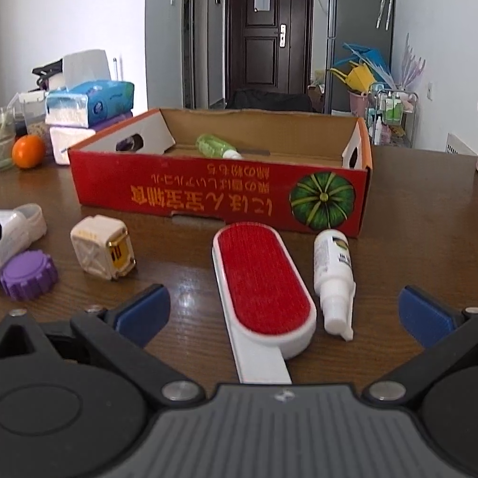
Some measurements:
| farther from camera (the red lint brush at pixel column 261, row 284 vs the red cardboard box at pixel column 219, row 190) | the red cardboard box |
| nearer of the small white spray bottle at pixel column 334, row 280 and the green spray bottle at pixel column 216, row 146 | the small white spray bottle |
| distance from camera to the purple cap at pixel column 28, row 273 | 229 mm |
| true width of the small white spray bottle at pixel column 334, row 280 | 30 mm |
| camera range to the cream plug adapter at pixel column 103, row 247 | 244 mm |
